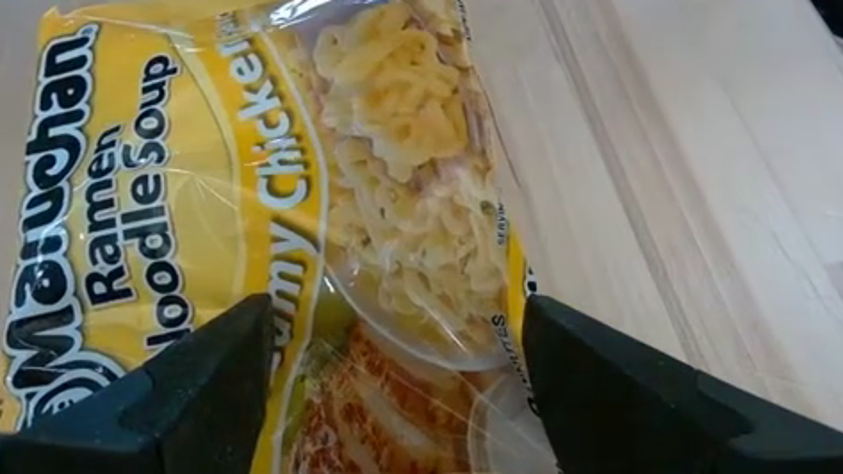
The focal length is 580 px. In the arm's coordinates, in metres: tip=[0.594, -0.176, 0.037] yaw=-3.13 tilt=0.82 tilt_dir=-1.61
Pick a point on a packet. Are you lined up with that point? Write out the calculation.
Packet: at (259, 159)
Going straight down, the gripper lands at: (395, 316)
Gap right in the picture: about -0.027 m
Gap up in the picture: about 0.030 m
Picture right, in the arm's axes = (cos(yaw), sin(yaw)) = (cos(-3.13), sin(-3.13)) = (-1.000, -0.012)
Picture up, in the arm's axes = (-sin(yaw), cos(yaw)) = (0.012, -1.000)
Move = gap right * picture right + gap up * picture up = -0.027 * (-1.000, -0.012) + 0.030 * (0.012, -1.000) = (0.027, -0.030) m
Target = tip + move = (0.594, -0.176) + (0.027, -0.030) = (0.621, -0.206) m
Distance to move = sqrt(0.027^2 + (-0.030)^2) = 0.040 m
Lined up (within 0.02 m)? 0.040 >= 0.02, so no
